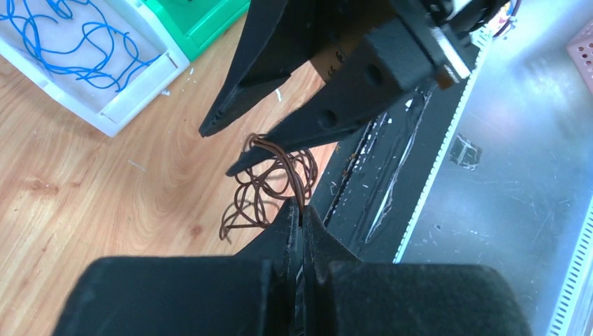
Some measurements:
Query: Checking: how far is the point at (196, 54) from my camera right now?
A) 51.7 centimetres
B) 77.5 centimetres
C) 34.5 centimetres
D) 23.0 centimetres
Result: C
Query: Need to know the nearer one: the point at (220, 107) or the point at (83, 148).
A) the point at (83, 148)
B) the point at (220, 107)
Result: B
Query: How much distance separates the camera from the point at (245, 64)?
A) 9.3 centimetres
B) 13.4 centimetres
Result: B
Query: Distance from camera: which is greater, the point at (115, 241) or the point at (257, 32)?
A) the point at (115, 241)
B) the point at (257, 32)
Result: A
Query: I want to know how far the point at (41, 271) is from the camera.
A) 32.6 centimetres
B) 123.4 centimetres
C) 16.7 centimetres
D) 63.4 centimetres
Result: A
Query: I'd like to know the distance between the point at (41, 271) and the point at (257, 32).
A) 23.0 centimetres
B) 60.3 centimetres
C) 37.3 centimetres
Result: C
